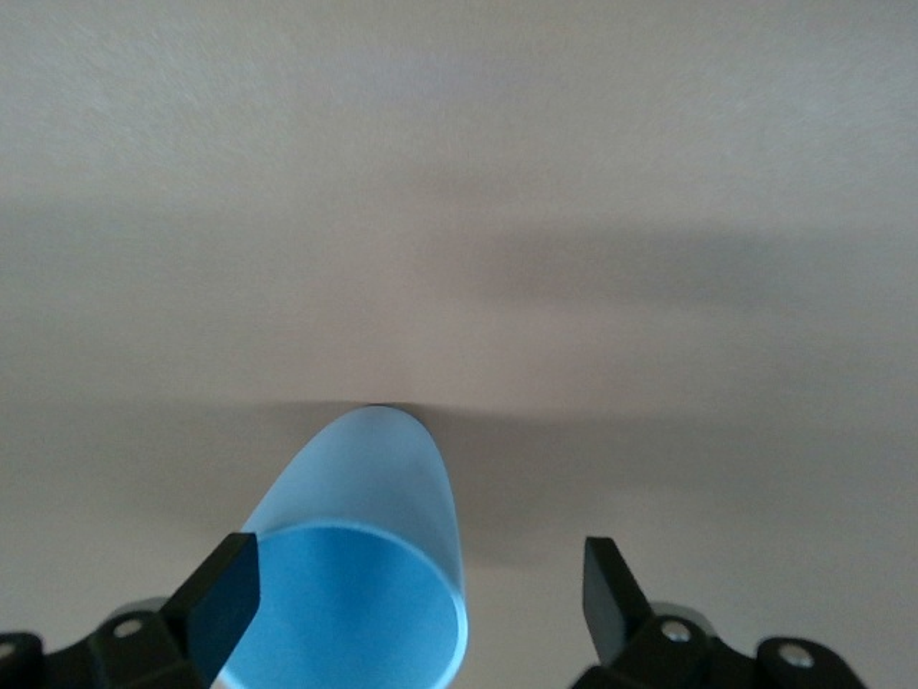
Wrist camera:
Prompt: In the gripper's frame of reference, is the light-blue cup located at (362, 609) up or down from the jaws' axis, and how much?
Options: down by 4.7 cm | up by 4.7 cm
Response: down by 4.7 cm

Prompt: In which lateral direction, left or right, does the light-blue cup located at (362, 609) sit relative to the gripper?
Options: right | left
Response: left

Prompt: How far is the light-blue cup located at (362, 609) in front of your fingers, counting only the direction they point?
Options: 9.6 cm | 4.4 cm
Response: 4.4 cm

